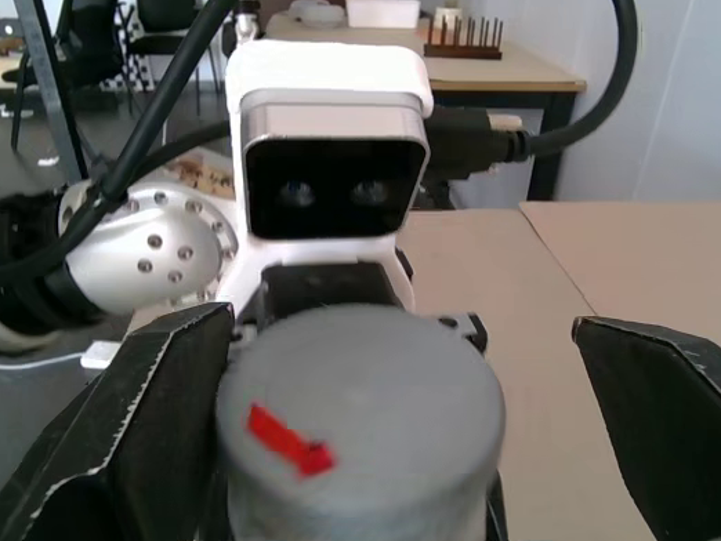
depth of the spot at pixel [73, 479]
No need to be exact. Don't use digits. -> Six centimetres.
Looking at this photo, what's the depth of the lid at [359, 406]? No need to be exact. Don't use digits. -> Eight centimetres.
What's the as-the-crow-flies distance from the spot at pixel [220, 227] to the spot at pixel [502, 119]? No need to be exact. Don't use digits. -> Twelve centimetres.
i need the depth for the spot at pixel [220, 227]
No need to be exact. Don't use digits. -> Twenty-two centimetres.
